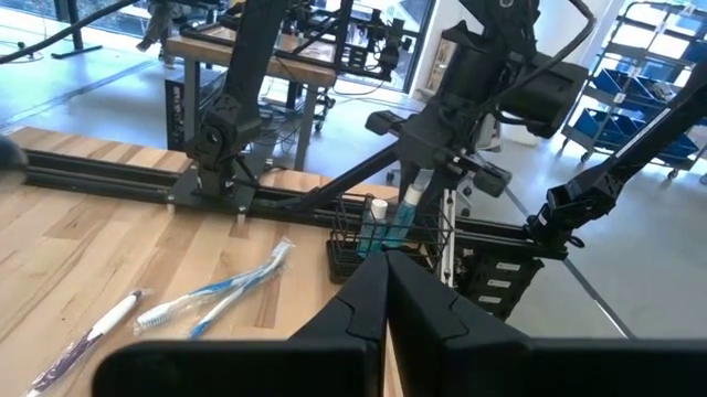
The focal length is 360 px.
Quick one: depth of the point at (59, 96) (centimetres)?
approx. 279.0 cm
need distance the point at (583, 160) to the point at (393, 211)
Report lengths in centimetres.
approx. 458.2 cm
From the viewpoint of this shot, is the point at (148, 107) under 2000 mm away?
nope
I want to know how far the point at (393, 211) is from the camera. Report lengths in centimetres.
approx. 52.2 cm
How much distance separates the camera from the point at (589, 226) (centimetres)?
approx. 294.5 cm
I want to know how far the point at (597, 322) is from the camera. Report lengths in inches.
approx. 75.2 in
